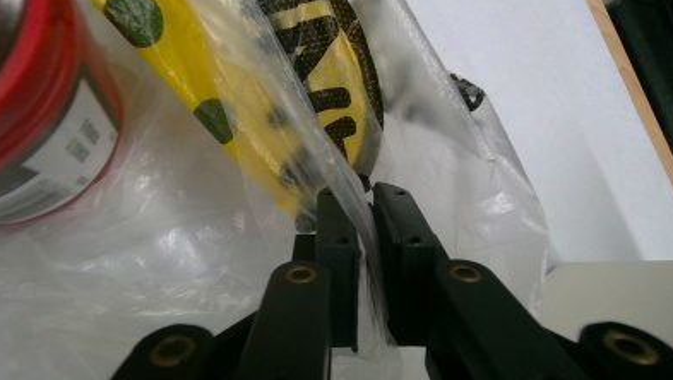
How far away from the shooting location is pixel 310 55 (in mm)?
99

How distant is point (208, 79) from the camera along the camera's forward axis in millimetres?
81

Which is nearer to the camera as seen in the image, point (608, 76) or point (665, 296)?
point (665, 296)

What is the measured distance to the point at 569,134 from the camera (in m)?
0.212

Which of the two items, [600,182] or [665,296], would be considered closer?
[665,296]

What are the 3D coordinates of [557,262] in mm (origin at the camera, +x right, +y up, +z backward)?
(116, -38, -197)

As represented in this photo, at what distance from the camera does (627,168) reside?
231mm

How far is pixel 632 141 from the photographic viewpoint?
9.26 inches

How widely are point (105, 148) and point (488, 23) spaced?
0.188m

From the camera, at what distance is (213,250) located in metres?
0.129

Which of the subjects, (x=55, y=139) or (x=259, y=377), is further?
(x=55, y=139)

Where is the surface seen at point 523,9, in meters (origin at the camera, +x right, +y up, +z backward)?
(0.104, 0.101, -0.207)

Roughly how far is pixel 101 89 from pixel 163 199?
45mm

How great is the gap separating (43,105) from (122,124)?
2.49 inches

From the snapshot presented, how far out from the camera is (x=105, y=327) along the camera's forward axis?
0.114m

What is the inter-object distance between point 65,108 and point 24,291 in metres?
0.071

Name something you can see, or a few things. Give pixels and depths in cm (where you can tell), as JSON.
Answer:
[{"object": "jar", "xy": [28, 93], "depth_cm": 5.6}, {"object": "bag film", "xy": [137, 266]}, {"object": "yellow packet", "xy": [225, 86]}]

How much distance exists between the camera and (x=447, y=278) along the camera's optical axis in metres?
0.068
